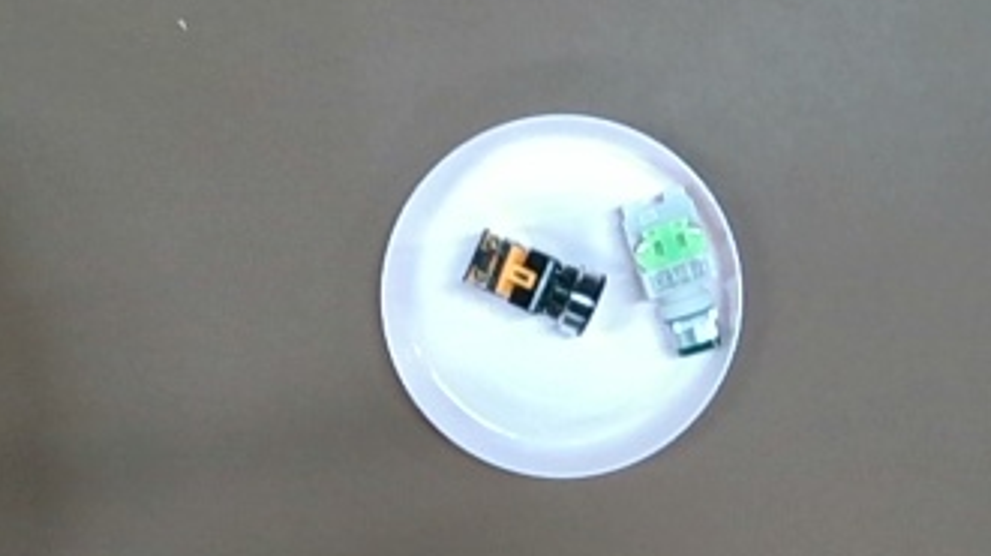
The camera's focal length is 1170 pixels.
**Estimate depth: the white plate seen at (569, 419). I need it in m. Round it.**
0.62

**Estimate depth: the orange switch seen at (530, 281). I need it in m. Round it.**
0.57

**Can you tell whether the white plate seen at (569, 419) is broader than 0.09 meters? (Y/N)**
Y

